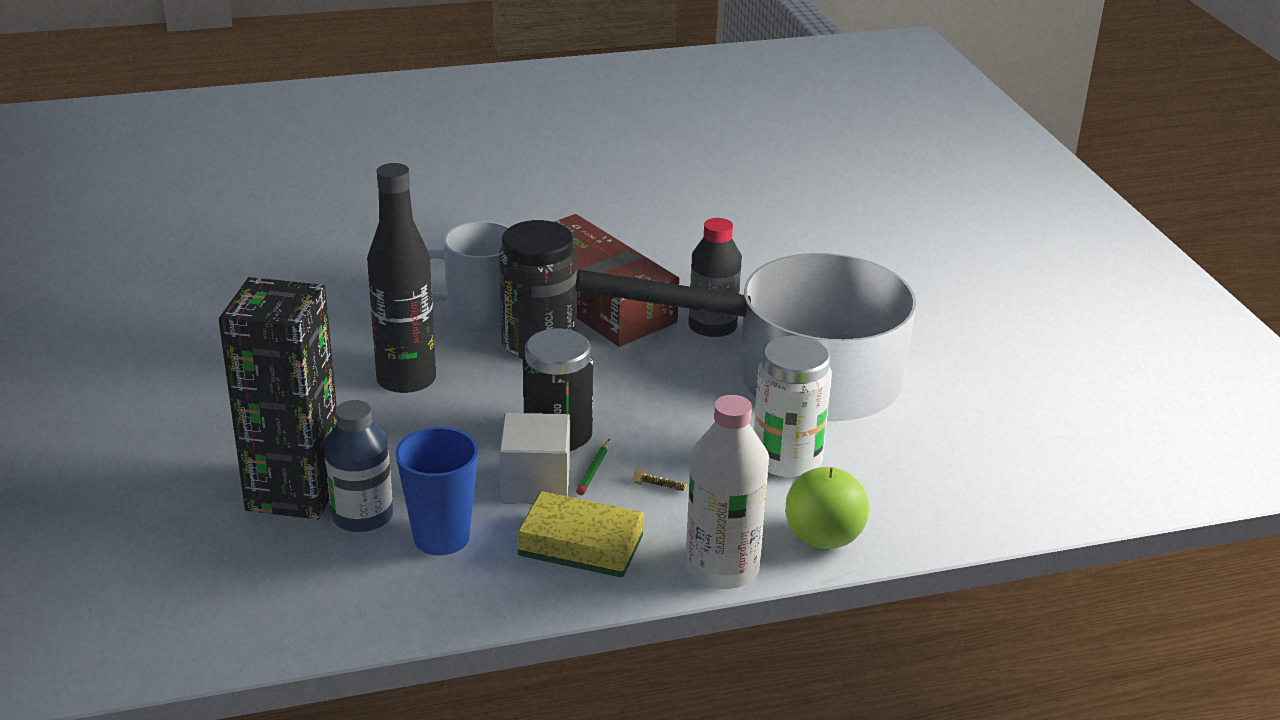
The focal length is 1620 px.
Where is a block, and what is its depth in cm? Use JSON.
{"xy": [534, 456], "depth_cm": 143.7}
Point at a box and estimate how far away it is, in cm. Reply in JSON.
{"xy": [280, 393], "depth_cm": 137.0}
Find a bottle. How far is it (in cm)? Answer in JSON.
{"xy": [400, 290], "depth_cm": 154.7}
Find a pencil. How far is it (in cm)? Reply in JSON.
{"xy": [592, 469], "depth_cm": 150.0}
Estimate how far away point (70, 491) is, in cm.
146.7
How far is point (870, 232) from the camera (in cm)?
191.5
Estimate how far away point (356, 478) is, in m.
1.396
